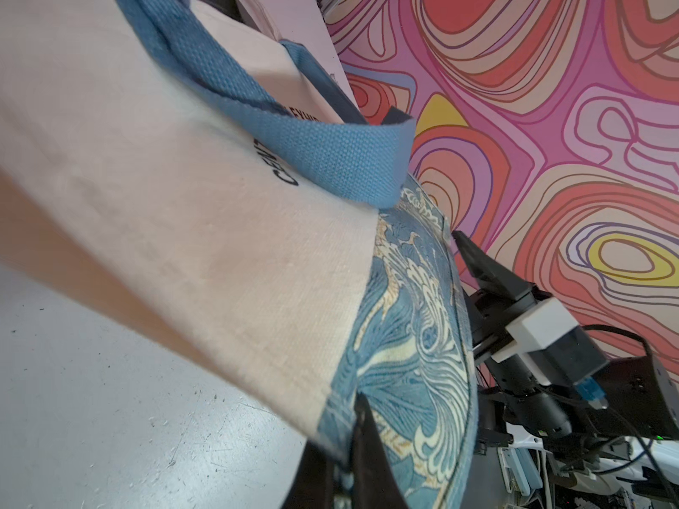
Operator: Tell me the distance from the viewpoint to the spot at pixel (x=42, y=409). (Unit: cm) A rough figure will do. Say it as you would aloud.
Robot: twenty centimetres
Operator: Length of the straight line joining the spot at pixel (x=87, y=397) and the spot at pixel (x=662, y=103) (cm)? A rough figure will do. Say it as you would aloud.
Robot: seventy-nine centimetres
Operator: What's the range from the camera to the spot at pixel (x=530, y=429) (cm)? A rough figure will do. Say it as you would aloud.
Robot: thirty centimetres
